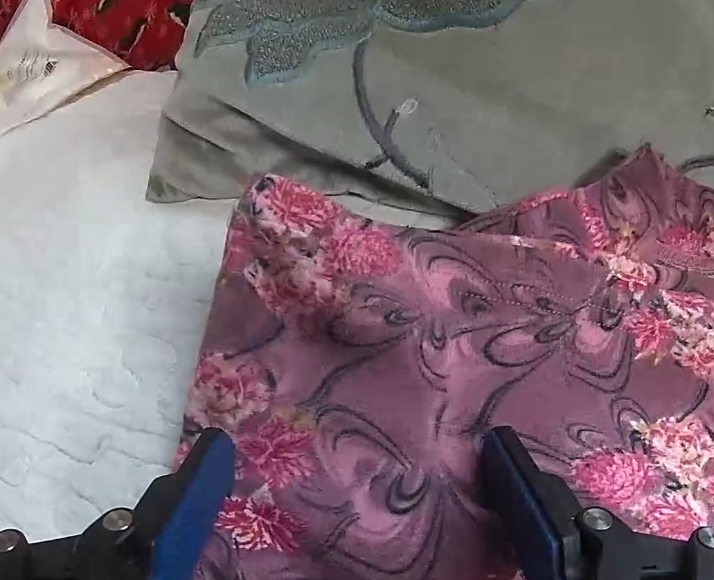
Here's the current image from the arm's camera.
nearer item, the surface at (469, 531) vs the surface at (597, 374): the surface at (469, 531)
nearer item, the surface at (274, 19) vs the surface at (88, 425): the surface at (88, 425)
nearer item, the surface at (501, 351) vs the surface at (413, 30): the surface at (501, 351)
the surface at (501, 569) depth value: 0.087 meters
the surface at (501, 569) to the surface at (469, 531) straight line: 0.014 meters
